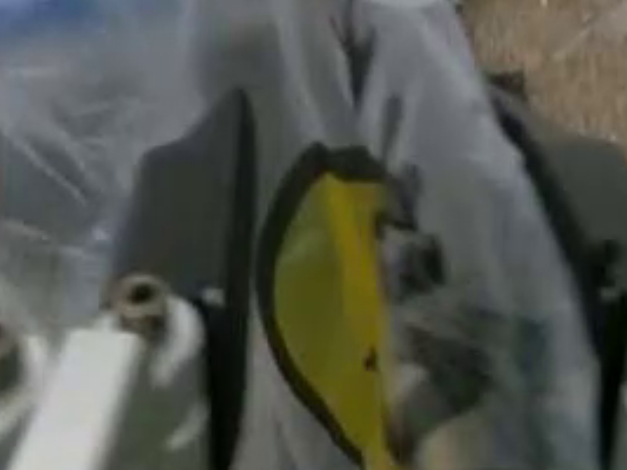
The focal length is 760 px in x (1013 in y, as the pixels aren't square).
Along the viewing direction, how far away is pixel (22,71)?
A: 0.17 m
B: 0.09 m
A: 0.17 m
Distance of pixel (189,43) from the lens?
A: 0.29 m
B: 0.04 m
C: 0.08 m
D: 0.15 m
D: 0.15 m
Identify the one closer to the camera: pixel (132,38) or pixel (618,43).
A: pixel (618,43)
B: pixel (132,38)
B: pixel (132,38)
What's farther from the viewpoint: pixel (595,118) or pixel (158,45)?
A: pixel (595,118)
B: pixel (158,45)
A: pixel (595,118)
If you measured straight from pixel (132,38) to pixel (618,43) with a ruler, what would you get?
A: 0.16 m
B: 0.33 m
B: 0.33 m
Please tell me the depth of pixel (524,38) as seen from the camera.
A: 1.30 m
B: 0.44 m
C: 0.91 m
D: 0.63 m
B: 0.44 m
